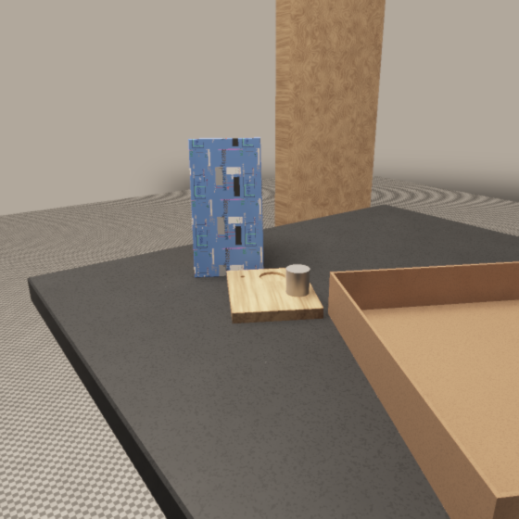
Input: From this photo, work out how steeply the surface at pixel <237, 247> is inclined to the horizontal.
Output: 78°
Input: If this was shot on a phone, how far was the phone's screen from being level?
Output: 70°
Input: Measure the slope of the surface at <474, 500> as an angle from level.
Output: 90°
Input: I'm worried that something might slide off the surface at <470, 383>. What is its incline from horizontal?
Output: 0°
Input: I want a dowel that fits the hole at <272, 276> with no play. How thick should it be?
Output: 0.03 metres
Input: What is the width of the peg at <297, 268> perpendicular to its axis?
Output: 0.02 metres
